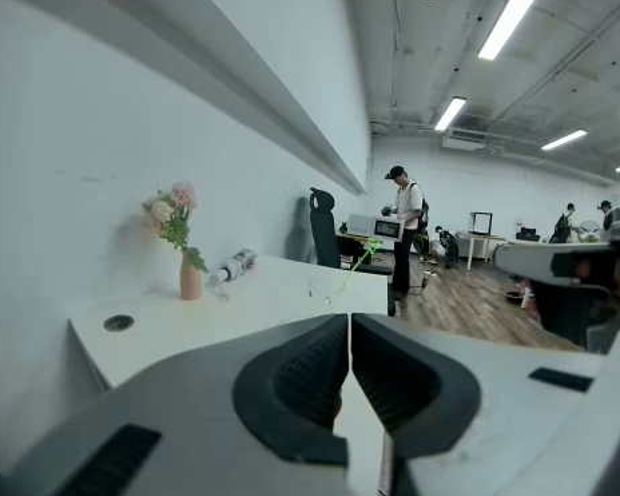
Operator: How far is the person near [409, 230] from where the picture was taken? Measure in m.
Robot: Roughly 2.37 m.
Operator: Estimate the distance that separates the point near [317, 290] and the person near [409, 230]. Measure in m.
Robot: The distance is about 2.29 m.
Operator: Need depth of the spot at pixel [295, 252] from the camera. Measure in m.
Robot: Close to 1.49 m.
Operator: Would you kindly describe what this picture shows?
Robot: A wide-angle view from a gripper shows a white table with a vase of flowers beside a white wall, with people working in a large room with a wooden floor in the background.
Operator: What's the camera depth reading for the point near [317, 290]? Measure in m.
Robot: Approximately 0.46 m.
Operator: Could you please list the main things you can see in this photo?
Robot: There is a gripper, a white table, a vase of flowers, a clear bottle-like object, a black chair, several people and some ceiling lights.
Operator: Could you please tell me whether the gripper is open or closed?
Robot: The gripper appears to be closed, with its two fingers meeting in the middle.
